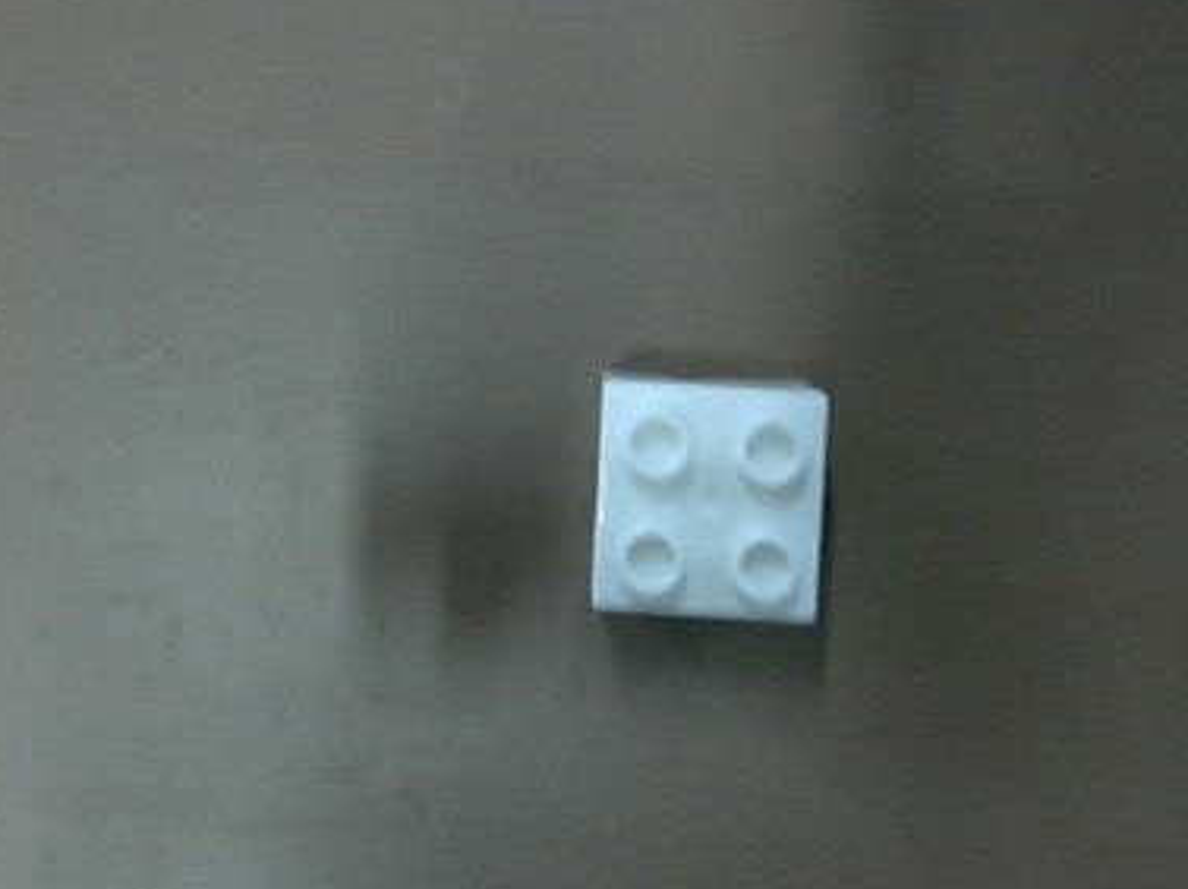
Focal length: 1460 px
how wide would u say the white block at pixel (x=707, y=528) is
3.1 cm.
